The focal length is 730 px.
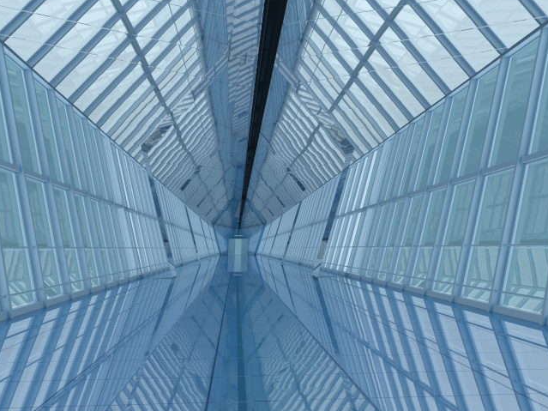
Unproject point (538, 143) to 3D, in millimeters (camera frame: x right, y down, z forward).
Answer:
(11606, -2577, 31821)

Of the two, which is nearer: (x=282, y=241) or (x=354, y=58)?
(x=354, y=58)

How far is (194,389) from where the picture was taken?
218 inches

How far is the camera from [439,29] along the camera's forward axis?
10.7 metres

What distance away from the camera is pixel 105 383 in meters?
5.83

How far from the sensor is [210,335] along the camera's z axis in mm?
8808

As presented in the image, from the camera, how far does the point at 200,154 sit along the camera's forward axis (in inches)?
980

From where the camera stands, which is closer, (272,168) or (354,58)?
(354,58)

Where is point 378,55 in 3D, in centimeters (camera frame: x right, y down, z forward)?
(170, -239, 1168)

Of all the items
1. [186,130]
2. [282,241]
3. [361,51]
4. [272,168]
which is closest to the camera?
[361,51]

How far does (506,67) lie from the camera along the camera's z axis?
1374cm

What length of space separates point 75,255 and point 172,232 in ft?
57.2

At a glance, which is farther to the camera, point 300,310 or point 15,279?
point 15,279

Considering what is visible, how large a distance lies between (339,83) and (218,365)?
312 inches

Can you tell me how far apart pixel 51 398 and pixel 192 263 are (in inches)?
1558

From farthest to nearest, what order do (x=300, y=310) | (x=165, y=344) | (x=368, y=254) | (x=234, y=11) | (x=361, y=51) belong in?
(x=368, y=254) → (x=300, y=310) → (x=361, y=51) → (x=234, y=11) → (x=165, y=344)

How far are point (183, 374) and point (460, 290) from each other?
8327mm

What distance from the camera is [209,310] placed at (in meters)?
12.2

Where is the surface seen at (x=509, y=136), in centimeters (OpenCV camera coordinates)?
(1022, -284, 3138)

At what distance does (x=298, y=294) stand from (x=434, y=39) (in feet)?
22.0

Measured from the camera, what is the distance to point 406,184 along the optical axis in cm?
3376

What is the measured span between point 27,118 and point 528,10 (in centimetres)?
2312

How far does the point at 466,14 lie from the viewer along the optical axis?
10.0 meters
